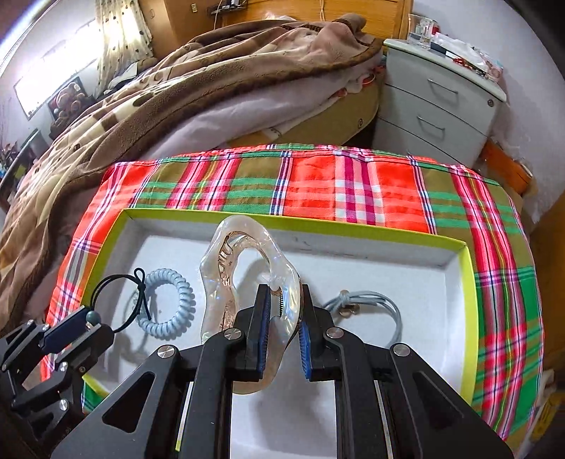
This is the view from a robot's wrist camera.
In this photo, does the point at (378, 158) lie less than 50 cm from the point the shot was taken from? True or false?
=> true
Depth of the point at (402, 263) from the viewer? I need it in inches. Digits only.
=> 5.4
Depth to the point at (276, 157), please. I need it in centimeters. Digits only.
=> 20.7
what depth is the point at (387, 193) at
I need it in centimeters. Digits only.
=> 17.2
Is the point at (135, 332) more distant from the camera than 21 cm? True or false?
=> false
